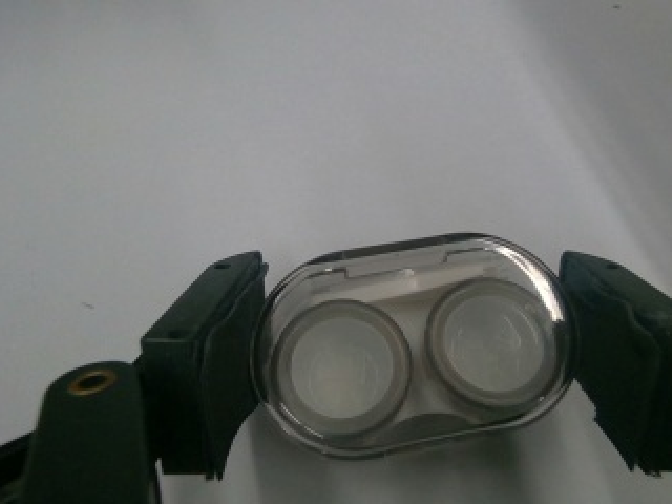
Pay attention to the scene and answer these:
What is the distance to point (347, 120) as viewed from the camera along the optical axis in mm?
149

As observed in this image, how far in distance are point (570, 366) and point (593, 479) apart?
0.142 feet

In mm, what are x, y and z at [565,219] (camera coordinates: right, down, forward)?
(67, -10, 128)

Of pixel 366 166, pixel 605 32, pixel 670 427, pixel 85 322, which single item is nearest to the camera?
pixel 670 427

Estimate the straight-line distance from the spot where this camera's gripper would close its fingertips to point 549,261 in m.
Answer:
0.04

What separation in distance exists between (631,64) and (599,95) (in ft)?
0.08

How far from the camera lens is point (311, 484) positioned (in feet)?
0.33

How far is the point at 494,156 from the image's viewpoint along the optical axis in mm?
140

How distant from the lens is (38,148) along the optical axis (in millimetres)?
146

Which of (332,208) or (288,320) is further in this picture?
(332,208)

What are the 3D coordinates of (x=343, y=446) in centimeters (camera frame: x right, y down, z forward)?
(0.1, 3.0, 7.0)

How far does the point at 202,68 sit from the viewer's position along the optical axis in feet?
0.53

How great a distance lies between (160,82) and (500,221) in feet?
0.40

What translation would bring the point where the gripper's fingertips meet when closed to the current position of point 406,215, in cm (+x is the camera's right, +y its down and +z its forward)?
(0.2, -1.7, 1.9)

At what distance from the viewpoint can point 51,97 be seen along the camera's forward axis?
0.16 m

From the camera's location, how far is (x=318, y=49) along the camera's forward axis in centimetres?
16.6

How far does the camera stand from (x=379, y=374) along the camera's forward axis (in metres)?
0.07

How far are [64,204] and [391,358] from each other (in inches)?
4.38

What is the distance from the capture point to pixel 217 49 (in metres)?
0.17

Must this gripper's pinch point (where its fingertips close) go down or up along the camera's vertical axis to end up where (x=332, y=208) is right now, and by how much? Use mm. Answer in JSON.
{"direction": "up", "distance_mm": 19}

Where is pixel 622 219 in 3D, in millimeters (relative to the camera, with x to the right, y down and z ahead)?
(85, -10, 128)

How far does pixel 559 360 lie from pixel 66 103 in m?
0.16

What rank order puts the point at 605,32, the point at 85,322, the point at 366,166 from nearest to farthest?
the point at 85,322, the point at 366,166, the point at 605,32

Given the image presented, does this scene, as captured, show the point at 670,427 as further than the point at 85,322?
No

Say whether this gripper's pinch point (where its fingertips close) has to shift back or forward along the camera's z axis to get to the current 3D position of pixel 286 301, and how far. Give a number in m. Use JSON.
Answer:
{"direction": "back", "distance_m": 0.030}

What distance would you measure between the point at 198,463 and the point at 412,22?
167 mm

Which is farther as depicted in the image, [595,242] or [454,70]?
[454,70]
